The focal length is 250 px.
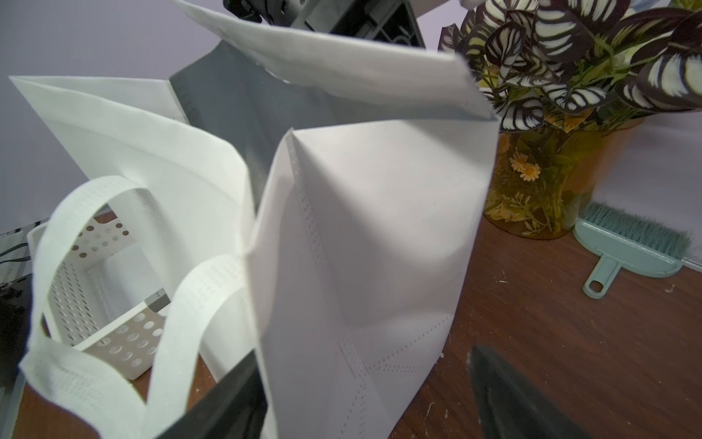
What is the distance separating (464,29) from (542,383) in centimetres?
35.9

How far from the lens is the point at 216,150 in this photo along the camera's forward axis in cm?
9.6

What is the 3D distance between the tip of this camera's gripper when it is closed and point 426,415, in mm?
195

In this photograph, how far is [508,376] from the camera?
0.076 m

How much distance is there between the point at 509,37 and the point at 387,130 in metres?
0.213

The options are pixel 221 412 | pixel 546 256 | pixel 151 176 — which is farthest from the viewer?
pixel 546 256

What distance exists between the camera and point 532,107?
235 millimetres

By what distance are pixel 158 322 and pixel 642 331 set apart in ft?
1.735

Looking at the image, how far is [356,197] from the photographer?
98 mm

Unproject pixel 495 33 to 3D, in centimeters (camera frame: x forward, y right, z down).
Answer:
(22.7, 12.1, -16.2)

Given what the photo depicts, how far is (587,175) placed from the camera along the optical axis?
318 millimetres

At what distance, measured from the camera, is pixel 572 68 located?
0.690ft

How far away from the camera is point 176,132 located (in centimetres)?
10.1

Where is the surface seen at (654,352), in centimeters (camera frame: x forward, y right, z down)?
(25.5, 30.4, 12.8)

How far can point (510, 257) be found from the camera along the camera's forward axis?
0.368 metres

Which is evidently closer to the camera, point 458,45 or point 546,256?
point 458,45

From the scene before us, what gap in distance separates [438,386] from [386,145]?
253 millimetres

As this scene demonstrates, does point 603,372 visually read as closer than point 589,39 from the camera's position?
No

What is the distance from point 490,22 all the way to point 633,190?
0.324 metres

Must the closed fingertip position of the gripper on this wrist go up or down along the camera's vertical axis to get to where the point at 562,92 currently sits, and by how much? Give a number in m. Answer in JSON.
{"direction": "up", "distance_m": 0.155}

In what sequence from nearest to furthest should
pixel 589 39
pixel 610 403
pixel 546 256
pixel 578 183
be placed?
1. pixel 589 39
2. pixel 610 403
3. pixel 578 183
4. pixel 546 256

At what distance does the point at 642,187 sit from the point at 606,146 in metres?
0.142

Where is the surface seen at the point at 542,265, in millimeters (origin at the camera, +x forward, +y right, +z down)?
(353, 256, 58)

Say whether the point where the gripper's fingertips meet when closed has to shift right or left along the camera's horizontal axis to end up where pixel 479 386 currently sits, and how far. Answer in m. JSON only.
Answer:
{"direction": "right", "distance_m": 0.041}

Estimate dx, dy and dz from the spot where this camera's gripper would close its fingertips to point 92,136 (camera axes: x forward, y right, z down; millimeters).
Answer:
(42, -152, -95)

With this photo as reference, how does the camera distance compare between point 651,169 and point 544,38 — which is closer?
point 544,38

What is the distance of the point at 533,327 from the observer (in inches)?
11.32
